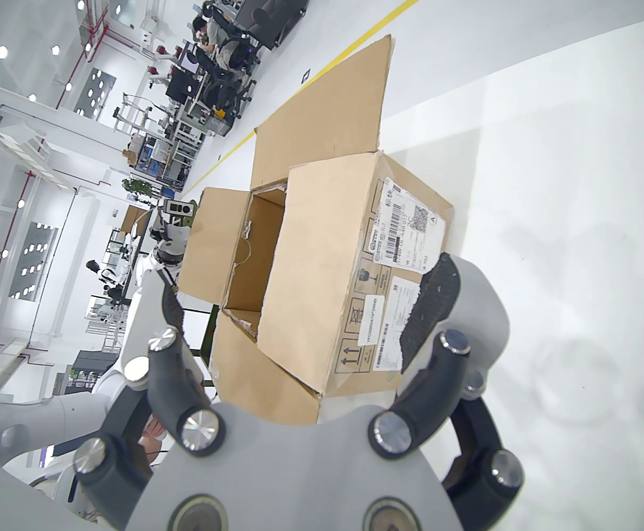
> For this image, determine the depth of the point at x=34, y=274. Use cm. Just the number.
464.2
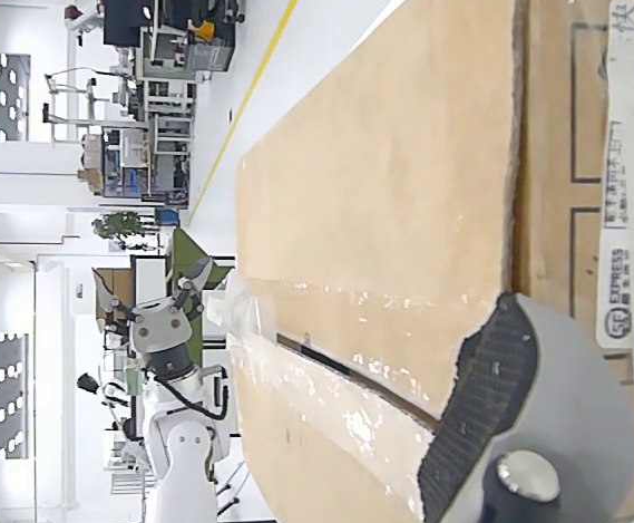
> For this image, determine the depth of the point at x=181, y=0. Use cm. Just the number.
375.6
